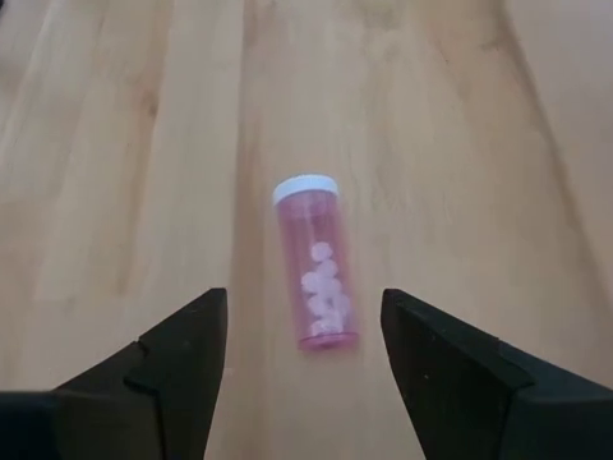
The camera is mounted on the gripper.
How far would I have to move to get from the point at 482,206 to the point at 451,76 in a straight line (centimetres)? Digits only. Answer: 7.1
What distance is the point at 291,409 from the camera at (centimetres)? Digits only. Answer: 14.7
How far into the scene is the point at 328,318, counting from the camera (centimetres)? Digits only. Answer: 15.3
What is the Euclidean distance between the point at 121,173 and the point at 386,247 (centimetres)? Digits only. Answer: 13.3
What distance is the point at 482,206 from the camera at (centimetres)? Digits only. Answer: 17.4
